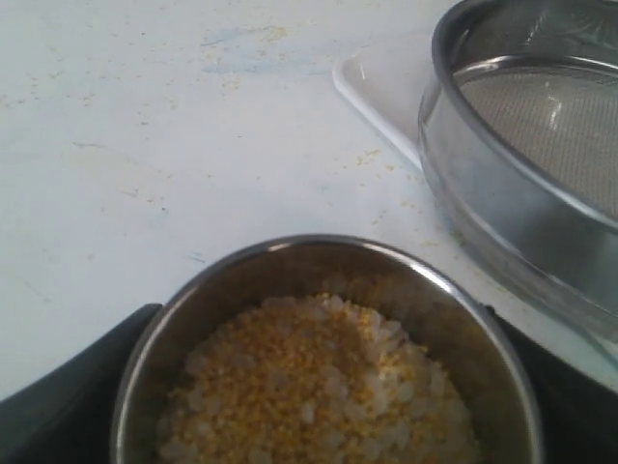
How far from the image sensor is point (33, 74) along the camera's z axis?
0.274 m

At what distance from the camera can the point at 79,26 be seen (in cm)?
31.6

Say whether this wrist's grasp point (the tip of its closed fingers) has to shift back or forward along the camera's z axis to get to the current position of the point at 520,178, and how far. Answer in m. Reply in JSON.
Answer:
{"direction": "forward", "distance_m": 0.033}

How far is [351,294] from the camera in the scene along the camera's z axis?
0.359 feet

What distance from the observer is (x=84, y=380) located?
7.7 centimetres

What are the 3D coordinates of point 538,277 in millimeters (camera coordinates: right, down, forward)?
(79, 23, 164)

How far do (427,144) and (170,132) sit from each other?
0.129 m

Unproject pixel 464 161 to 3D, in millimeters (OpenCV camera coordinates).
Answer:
(57, -18, 172)

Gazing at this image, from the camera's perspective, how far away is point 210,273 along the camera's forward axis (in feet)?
0.316

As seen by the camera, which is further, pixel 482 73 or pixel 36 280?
pixel 482 73

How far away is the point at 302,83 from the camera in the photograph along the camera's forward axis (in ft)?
0.928

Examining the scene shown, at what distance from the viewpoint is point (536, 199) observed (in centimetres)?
15.1

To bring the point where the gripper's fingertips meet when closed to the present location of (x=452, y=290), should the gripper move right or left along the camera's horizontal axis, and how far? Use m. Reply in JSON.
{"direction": "right", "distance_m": 0.027}

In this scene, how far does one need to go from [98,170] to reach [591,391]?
0.688 feet

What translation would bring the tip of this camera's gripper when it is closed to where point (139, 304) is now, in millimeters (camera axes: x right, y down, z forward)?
(-63, 2, 55)

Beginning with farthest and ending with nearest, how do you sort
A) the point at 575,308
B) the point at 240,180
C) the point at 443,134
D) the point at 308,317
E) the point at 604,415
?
1. the point at 240,180
2. the point at 443,134
3. the point at 575,308
4. the point at 308,317
5. the point at 604,415

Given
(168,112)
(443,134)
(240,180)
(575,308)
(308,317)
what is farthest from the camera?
(168,112)

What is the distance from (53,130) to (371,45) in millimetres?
198

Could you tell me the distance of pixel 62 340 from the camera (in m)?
0.163

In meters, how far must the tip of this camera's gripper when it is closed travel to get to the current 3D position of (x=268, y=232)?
0.087

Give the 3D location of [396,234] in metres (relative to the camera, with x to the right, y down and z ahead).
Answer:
(0.038, 0.010, 0.205)

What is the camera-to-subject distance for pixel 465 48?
0.843 feet

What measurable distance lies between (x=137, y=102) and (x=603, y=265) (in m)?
0.228

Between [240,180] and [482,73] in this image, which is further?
[482,73]

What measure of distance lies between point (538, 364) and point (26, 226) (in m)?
0.194

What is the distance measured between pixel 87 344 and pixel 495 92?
0.238 metres
